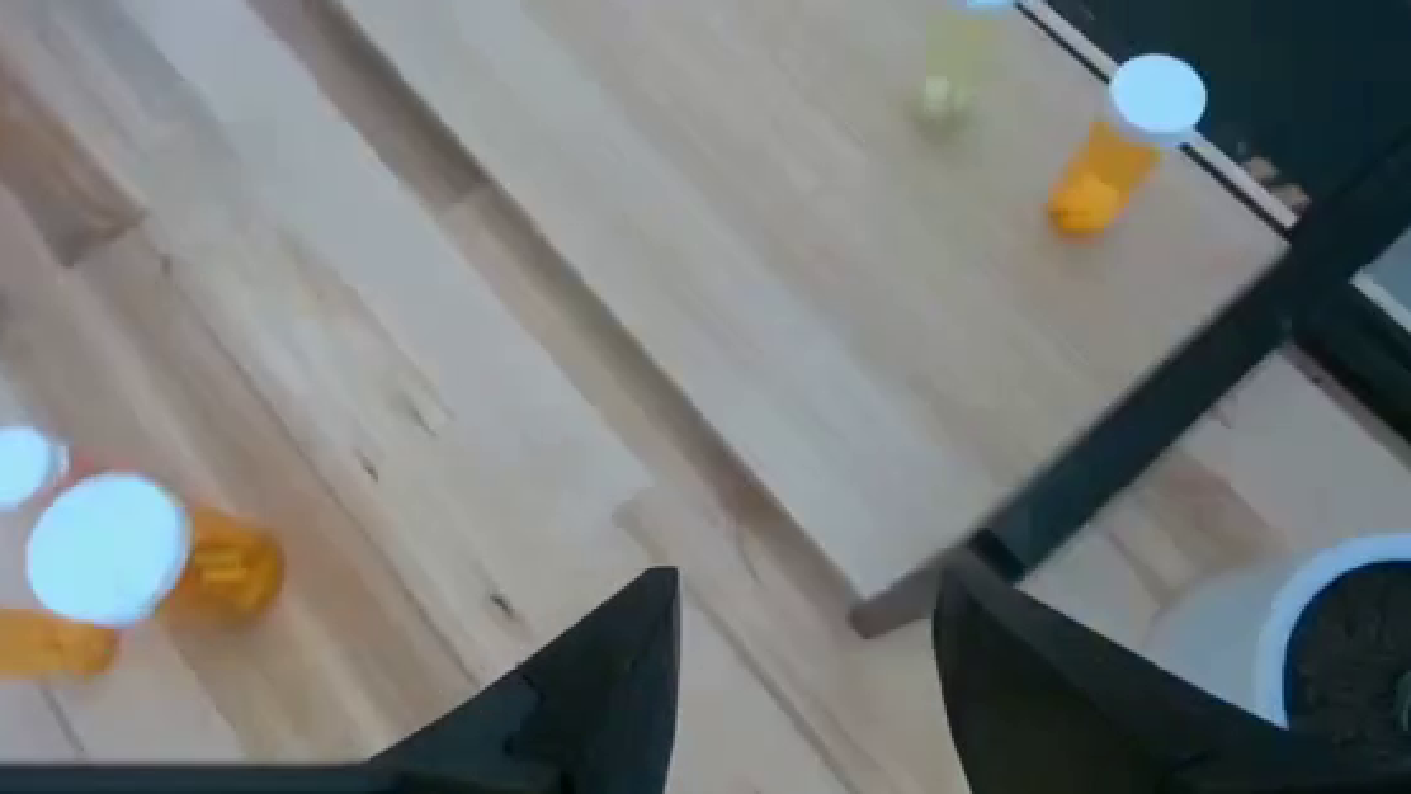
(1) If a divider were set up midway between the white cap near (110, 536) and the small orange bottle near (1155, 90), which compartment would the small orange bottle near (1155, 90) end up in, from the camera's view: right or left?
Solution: right
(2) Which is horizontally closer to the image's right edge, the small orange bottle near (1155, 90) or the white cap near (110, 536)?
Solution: the small orange bottle
